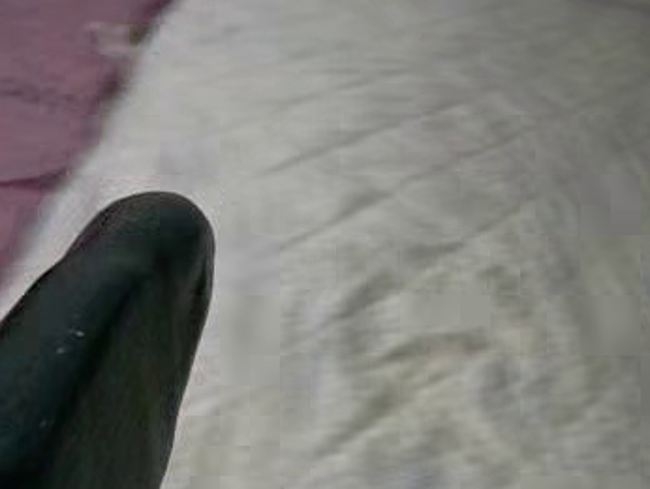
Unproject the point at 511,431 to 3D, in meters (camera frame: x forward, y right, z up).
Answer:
(0.559, 0.138, -0.137)

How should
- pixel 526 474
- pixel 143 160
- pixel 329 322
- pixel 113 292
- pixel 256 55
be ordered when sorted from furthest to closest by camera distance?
pixel 256 55, pixel 143 160, pixel 329 322, pixel 526 474, pixel 113 292

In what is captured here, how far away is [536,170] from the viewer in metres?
0.84

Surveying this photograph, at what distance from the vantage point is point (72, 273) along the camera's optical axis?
0.08 meters

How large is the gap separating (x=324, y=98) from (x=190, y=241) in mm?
824

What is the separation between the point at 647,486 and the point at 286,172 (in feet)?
1.43

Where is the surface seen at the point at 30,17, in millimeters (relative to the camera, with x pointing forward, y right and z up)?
(897, -333, 259)

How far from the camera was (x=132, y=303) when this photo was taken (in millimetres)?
77

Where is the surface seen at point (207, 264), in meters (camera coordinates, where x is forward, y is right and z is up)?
(0.106, -0.016, -0.003)

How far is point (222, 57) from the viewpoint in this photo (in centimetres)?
94.4

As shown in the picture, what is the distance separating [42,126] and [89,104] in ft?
0.18

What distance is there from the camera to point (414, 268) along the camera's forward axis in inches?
27.18

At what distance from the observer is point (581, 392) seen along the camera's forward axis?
0.60 metres

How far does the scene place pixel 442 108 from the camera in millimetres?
928

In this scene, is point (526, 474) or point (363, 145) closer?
point (526, 474)

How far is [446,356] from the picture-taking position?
0.61 meters

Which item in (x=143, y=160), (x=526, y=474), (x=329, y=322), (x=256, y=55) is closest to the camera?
(x=526, y=474)

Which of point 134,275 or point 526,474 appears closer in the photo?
point 134,275

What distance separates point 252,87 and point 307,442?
489 mm

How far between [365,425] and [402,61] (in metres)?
0.60

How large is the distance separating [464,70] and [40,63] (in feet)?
1.73

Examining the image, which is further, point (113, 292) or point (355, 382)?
point (355, 382)

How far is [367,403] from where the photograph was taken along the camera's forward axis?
1.854 feet
